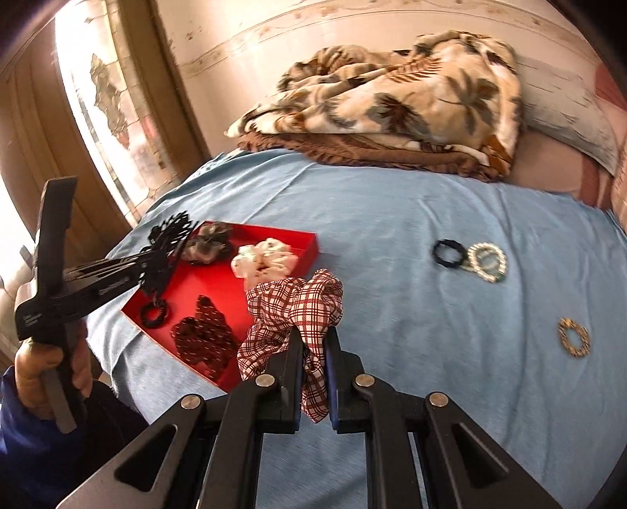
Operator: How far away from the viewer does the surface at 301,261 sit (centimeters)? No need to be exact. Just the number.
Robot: 31
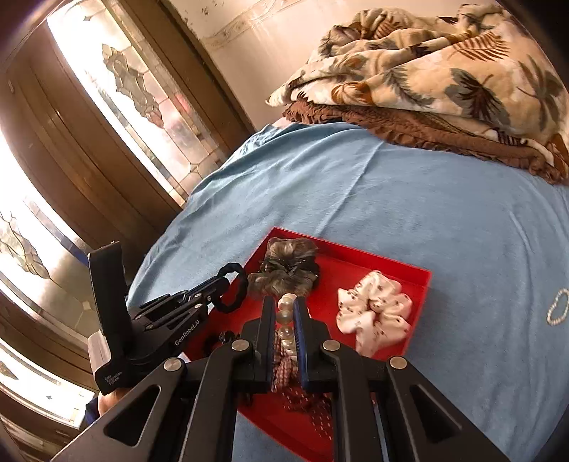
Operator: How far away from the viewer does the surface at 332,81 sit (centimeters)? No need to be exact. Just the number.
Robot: 46
